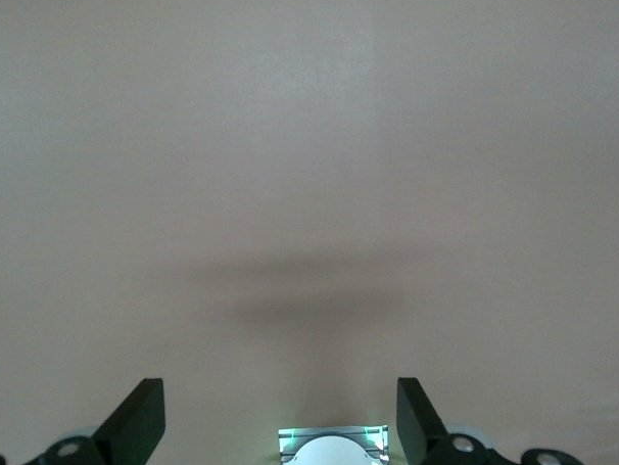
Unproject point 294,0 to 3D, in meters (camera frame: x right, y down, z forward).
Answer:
(-0.021, -0.323, 0.550)

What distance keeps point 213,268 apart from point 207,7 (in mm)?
381

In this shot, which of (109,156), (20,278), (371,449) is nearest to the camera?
(109,156)

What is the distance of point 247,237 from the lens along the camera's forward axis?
621mm

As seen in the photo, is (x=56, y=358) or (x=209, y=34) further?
(x=56, y=358)

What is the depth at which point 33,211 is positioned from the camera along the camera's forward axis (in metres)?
0.613

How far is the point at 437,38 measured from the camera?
56.0 cm

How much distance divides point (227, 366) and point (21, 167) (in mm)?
450

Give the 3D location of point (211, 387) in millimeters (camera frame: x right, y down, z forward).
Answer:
(-168, 267, 676)

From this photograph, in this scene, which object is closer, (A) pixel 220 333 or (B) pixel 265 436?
(A) pixel 220 333

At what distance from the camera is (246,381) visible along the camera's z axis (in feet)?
2.211

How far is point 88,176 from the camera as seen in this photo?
601 millimetres

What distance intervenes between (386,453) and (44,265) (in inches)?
26.24

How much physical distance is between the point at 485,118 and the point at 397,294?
299 mm

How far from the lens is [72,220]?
2.019ft

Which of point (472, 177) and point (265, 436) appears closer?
point (472, 177)

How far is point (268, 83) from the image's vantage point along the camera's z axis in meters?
0.573

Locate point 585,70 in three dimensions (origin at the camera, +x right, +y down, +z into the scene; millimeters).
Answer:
(398, -234, 569)

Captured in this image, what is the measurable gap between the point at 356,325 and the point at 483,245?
238mm

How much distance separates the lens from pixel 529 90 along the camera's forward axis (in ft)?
1.886

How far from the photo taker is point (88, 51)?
564 millimetres

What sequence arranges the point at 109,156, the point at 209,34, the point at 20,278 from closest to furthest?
1. the point at 209,34
2. the point at 109,156
3. the point at 20,278

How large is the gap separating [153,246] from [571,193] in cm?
65.5
